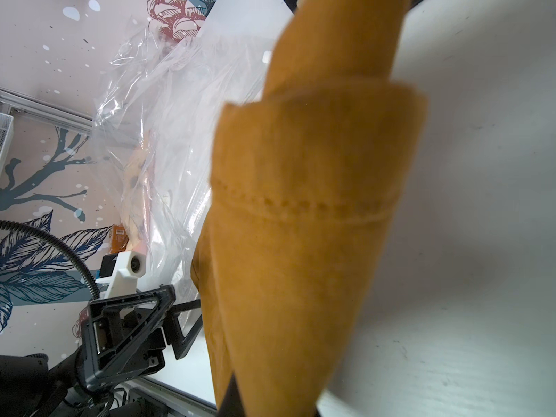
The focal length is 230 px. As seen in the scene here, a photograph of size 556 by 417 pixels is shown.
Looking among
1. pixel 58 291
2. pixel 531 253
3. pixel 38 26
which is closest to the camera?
pixel 531 253

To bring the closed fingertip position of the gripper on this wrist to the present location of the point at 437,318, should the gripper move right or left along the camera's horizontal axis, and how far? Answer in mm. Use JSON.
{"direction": "right", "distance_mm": 112}

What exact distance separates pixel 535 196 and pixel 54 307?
3.082ft

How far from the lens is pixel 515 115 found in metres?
0.152

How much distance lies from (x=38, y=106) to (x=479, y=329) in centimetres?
108.0

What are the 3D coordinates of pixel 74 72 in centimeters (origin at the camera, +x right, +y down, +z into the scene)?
(-58.7, -36.5, 63.4)

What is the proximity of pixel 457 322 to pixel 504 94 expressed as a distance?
13.9cm

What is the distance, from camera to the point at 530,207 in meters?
0.143

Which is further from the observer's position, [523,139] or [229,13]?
[229,13]

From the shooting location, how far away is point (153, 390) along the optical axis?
445 mm

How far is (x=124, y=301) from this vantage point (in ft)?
0.759

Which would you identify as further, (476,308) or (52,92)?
(52,92)

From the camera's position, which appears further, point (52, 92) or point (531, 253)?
point (52, 92)

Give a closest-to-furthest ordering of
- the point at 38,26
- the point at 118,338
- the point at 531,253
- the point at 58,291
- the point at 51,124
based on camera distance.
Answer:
the point at 531,253
the point at 118,338
the point at 38,26
the point at 58,291
the point at 51,124

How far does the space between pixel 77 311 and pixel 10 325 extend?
0.432ft

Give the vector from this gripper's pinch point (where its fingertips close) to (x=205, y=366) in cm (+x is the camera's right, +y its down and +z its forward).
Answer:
(-10.3, 16.8, 24.6)

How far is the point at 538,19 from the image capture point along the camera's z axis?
151 millimetres

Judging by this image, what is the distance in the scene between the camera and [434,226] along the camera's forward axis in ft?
0.570

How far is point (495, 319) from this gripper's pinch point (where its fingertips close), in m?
0.143

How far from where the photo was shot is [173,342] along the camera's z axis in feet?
1.006

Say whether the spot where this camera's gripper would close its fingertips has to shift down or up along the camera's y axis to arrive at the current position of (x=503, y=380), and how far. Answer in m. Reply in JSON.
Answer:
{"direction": "down", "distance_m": 0.041}

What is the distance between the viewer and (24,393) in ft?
0.678

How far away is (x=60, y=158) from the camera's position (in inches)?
28.11

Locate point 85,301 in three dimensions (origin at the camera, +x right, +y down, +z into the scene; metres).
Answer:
(-0.575, 0.258, 0.666)

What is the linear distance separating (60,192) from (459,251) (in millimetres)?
963

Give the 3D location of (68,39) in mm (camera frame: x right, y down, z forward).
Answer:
(-538, -404, 564)

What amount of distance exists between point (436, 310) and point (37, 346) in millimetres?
881
